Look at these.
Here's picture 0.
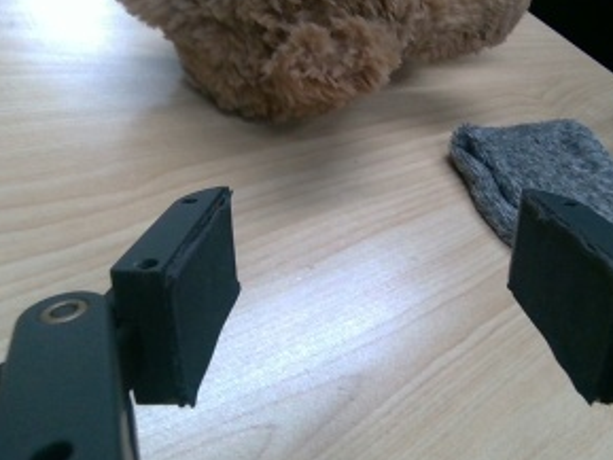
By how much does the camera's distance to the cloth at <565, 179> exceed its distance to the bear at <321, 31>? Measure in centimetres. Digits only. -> 9.7
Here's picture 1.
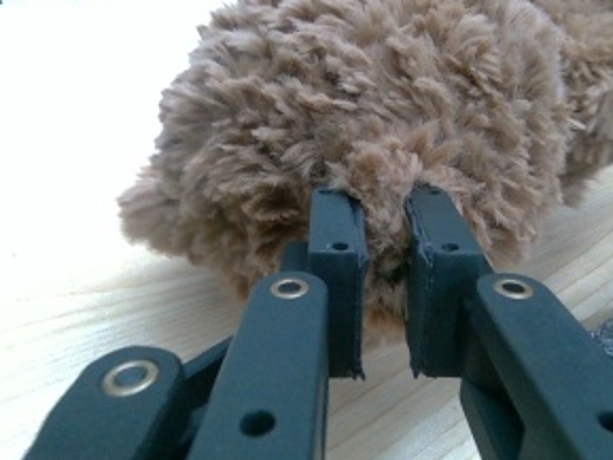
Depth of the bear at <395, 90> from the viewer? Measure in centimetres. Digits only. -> 11.7
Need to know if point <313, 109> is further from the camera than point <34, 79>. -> No
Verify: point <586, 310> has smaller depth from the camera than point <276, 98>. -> No
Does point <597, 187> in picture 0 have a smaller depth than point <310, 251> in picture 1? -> No
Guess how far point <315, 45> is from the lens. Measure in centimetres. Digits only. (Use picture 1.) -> 11.7
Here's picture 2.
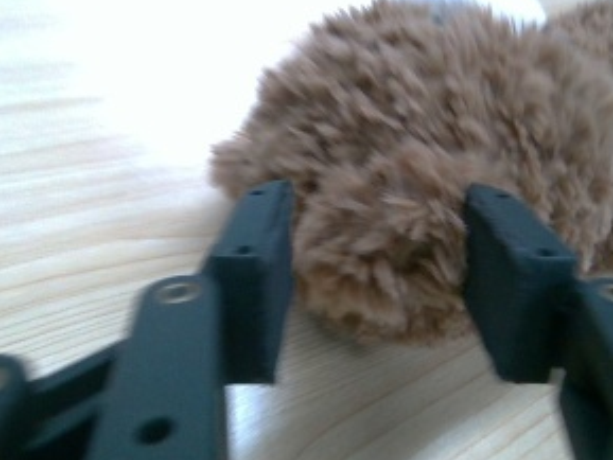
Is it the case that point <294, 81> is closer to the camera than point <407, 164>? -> No
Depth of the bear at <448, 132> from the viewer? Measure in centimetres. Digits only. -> 12.2
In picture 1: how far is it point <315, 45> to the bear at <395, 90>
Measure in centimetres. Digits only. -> 2.3
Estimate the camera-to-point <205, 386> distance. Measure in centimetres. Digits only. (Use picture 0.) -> 16.5
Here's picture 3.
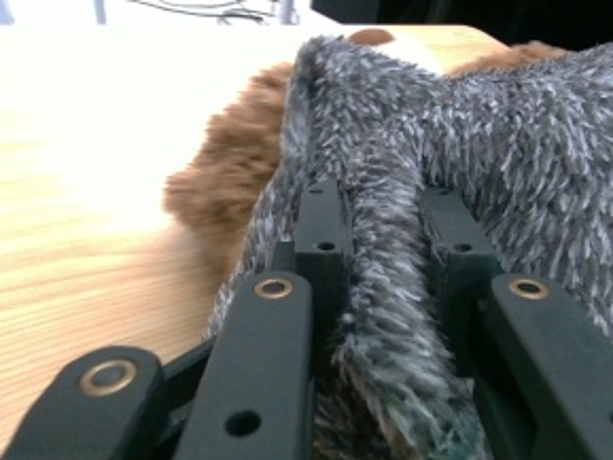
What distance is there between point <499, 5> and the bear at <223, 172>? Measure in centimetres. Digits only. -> 153.2
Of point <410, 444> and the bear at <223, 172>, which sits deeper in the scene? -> bear at <223, 172>
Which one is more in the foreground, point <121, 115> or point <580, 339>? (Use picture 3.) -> point <580, 339>
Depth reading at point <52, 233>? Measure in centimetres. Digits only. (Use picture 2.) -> 20.1
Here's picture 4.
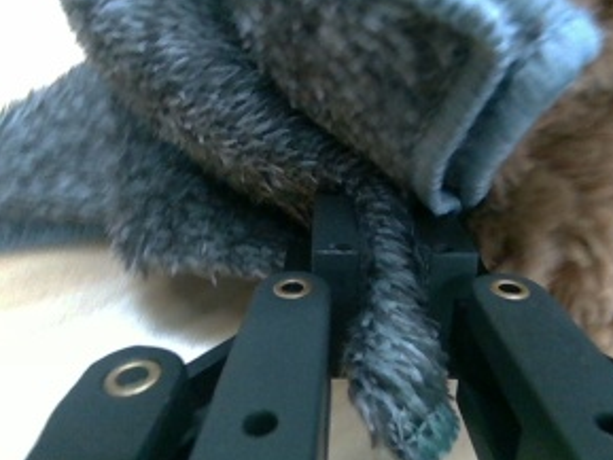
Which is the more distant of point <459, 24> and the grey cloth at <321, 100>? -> grey cloth at <321, 100>
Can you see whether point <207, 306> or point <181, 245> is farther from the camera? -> point <207, 306>
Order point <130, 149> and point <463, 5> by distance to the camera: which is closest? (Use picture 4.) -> point <463, 5>
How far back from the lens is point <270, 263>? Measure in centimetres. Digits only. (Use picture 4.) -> 11.1
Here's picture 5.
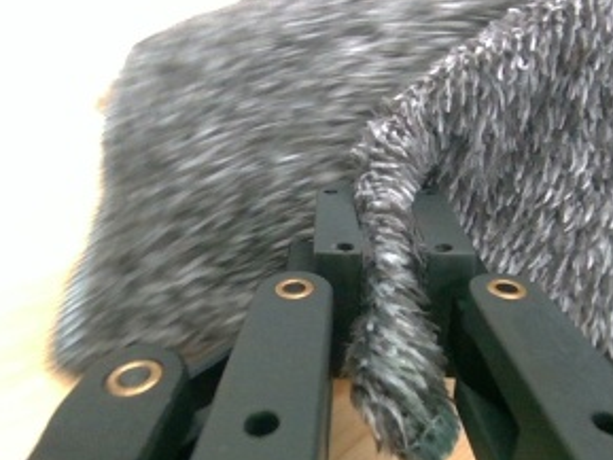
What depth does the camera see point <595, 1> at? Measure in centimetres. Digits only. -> 11.1
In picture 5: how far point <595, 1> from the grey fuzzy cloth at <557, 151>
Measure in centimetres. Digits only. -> 3.9
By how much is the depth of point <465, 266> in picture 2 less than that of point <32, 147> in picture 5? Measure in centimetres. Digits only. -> 15.0
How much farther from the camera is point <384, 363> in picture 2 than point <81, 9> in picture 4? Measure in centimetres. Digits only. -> 8.6
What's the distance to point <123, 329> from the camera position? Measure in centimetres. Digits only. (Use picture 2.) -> 17.9
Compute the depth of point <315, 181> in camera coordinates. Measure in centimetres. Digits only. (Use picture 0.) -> 24.9
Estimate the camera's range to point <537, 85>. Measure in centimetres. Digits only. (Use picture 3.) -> 11.9
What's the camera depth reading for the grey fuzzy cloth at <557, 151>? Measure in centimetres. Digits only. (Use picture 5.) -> 11.9
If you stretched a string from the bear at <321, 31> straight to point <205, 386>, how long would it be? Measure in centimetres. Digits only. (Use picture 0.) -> 14.9
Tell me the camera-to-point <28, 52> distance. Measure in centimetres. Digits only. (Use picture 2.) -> 27.5
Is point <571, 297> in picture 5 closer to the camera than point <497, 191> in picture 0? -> Yes
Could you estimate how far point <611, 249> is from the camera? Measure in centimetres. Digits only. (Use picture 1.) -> 27.7
